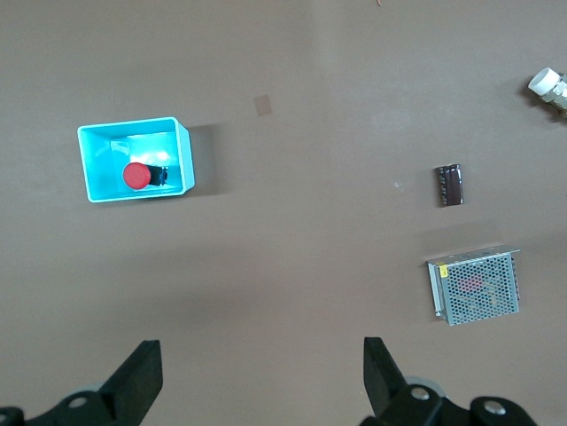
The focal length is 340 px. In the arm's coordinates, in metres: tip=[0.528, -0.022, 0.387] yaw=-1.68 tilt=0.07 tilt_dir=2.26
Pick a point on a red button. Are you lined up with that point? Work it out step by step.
Red button: pixel (136, 175)
Where the gripper would land: (291, 221)
Gap right in the image ≈ -0.212 m
Gap up in the image ≈ 0.080 m
Image right, in the arm's axes = (cos(yaw), sin(yaw)) = (cos(-1.68), sin(-1.68)) = (-0.109, -0.994)
Image up, in the arm's axes = (-sin(yaw), cos(yaw)) = (0.994, -0.109)
Move = gap right · image right + gap up · image up = -0.212 · (-0.109, -0.994) + 0.080 · (0.994, -0.109) = (0.103, 0.202) m
Target = tip + move = (0.528, -0.022) + (0.103, 0.202) = (0.631, 0.180) m
Length of the move = √(0.103² + 0.202²) = 0.227 m
Lined up (within 0.02 m)? 0.227 ≥ 0.02, so no
